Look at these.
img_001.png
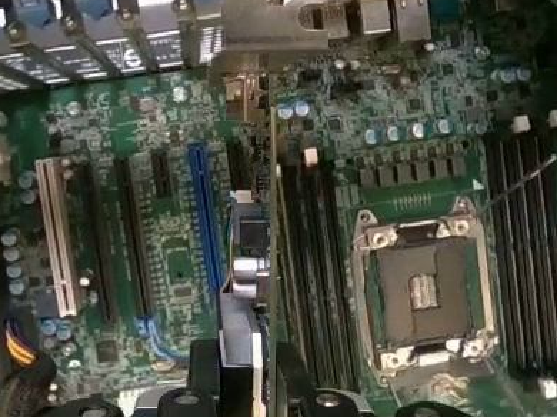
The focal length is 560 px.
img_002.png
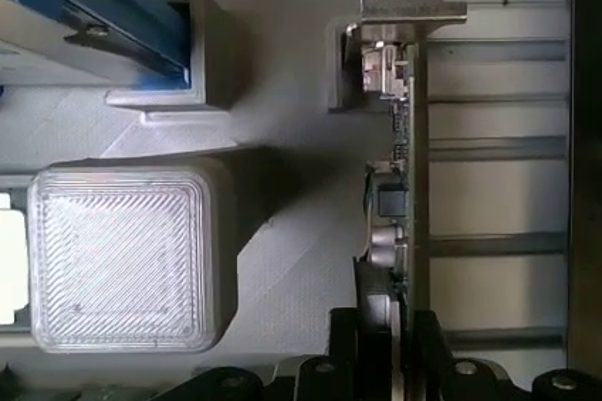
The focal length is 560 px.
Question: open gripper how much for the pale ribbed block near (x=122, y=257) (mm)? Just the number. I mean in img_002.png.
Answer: 30

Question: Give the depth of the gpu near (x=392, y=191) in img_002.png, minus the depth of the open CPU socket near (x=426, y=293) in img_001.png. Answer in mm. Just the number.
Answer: -166

